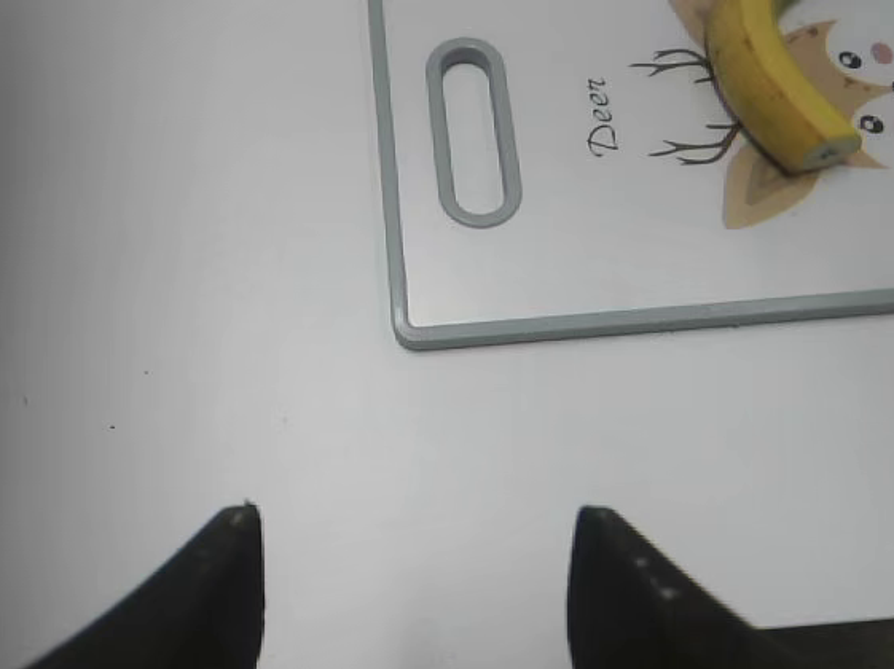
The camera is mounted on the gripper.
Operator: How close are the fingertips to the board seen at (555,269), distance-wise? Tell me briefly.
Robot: The board seen at (555,269) lies roughly 27.2 cm from the fingertips.
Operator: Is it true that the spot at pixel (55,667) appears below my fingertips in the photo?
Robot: Yes.
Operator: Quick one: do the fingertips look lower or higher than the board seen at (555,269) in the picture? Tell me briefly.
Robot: The fingertips are lower in the picture.
